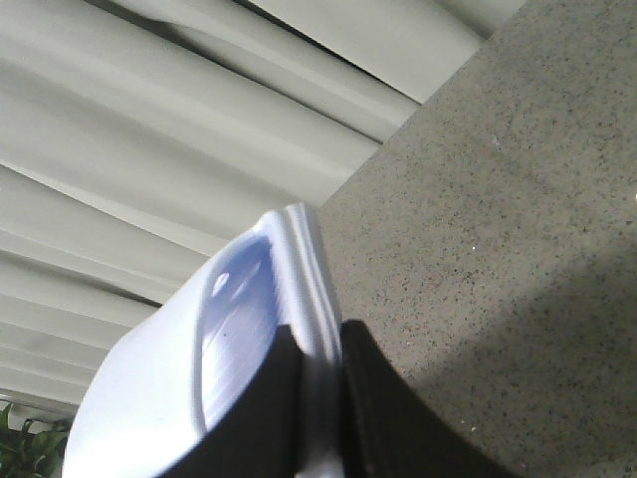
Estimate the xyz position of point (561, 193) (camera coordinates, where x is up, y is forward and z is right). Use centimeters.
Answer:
(2.5, 34.4, 16.8)

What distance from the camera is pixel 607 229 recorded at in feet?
0.99

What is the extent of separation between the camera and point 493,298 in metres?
0.36

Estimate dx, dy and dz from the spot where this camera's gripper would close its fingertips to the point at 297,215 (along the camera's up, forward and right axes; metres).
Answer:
(0.035, 0.018, -0.008)

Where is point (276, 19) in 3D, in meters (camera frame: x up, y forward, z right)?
(0.217, 0.509, -0.048)

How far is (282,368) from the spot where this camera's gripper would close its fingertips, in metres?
0.03

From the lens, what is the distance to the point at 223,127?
62.6 cm

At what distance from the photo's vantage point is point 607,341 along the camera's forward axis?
0.905 ft

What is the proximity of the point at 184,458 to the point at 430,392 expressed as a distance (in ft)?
1.12

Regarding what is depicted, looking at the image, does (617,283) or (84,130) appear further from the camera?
(84,130)

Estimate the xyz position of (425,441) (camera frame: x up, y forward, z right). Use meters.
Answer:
(-0.029, 0.068, 0.014)

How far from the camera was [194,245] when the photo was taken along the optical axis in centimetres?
79.8

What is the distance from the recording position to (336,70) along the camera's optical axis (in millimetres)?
539

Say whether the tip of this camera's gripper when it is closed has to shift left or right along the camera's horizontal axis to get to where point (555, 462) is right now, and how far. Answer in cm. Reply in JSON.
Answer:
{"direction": "right", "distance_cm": 13.0}

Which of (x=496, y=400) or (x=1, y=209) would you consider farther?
(x=1, y=209)

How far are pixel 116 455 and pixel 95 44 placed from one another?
20.34 inches

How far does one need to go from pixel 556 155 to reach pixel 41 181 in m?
0.68

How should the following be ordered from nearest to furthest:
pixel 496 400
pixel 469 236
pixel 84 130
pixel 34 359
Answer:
pixel 496 400, pixel 469 236, pixel 84 130, pixel 34 359

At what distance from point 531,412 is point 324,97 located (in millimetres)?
407

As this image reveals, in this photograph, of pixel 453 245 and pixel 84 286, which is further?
pixel 84 286

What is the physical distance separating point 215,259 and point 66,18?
50.0 centimetres

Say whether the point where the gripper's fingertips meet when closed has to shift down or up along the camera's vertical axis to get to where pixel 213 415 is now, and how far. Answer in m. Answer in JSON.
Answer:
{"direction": "down", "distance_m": 0.034}

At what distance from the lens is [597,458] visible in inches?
10.07

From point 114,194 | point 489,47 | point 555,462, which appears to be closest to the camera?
point 555,462

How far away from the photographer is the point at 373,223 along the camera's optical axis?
559mm

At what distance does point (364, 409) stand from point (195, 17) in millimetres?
511

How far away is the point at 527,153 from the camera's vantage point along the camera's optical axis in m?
0.39
